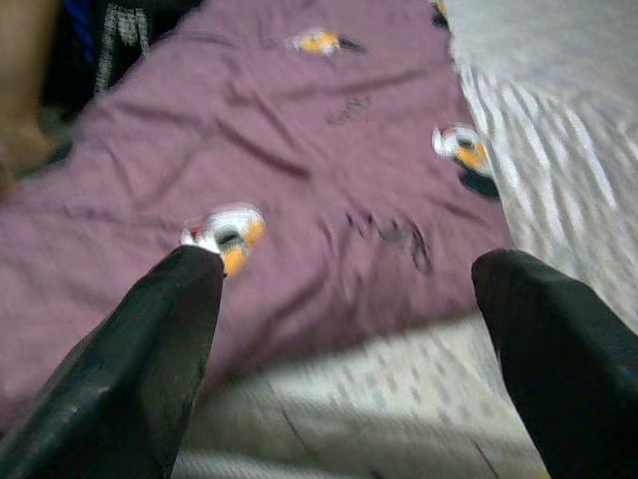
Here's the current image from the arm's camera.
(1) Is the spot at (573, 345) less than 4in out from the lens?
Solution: yes
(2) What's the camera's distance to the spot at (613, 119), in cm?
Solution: I'd estimate 62.0cm.
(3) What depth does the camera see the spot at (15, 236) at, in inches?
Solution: Close to 13.6in.
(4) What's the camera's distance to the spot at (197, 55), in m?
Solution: Looks like 0.613m.
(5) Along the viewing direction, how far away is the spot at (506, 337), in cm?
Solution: The camera is 8.8cm from the spot at (506, 337).
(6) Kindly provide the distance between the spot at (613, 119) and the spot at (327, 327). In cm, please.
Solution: I'd say 60.5cm.
